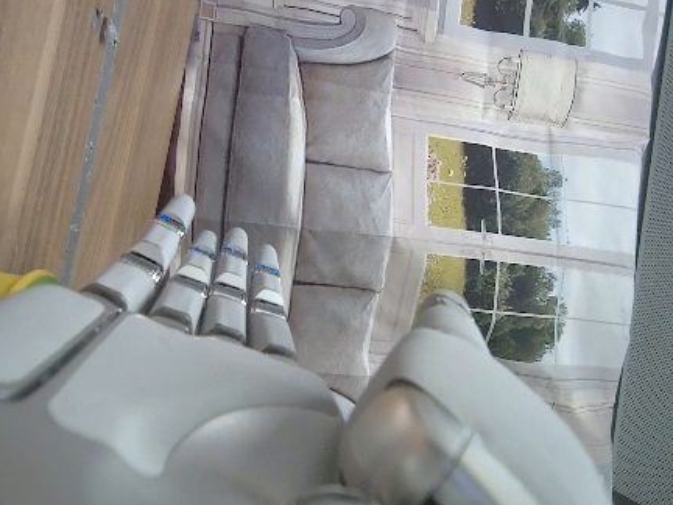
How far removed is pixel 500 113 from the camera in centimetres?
66.2

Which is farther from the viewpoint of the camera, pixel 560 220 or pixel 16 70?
pixel 560 220

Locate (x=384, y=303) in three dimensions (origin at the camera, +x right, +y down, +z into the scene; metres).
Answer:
(0.074, 0.078, 0.593)

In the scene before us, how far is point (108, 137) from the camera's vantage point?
286 millimetres

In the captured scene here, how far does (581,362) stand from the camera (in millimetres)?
676

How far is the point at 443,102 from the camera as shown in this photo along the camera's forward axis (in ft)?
2.08

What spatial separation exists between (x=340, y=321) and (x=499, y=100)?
454 millimetres

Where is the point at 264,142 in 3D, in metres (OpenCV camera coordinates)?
(-0.116, -0.158, 0.532)

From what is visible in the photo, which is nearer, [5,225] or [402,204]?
[5,225]

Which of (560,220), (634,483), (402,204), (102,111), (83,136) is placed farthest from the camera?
(634,483)

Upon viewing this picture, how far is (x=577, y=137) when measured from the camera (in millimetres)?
693

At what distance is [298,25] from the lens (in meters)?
0.56

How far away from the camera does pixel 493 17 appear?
0.65 metres

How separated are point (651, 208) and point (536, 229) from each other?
3.250 ft

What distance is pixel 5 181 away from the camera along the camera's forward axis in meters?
0.17

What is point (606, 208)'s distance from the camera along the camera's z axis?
684 mm

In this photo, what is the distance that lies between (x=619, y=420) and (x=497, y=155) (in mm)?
1157

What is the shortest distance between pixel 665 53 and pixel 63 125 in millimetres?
1849

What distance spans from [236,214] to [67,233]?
28.2 centimetres

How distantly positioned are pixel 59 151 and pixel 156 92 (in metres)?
0.22

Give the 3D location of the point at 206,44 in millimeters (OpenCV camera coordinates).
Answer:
(-207, -303, 526)

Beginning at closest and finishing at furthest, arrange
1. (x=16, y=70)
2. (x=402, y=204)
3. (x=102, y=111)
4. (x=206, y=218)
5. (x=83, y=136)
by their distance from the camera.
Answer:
(x=16, y=70)
(x=83, y=136)
(x=102, y=111)
(x=206, y=218)
(x=402, y=204)

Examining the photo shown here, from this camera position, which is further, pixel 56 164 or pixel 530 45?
pixel 530 45
